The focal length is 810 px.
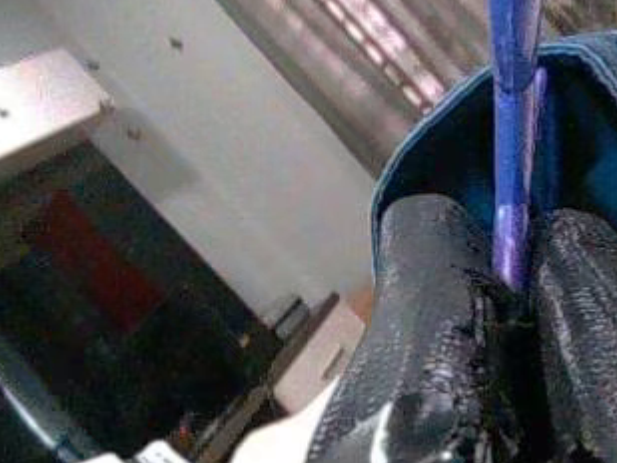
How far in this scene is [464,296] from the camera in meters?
0.07

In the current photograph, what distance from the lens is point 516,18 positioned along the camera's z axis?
0.08 m

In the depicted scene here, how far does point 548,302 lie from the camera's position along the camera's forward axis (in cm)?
7.4

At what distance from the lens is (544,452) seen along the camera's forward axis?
0.07 metres

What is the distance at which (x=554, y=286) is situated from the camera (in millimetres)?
75

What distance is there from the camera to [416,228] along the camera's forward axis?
8.8 centimetres
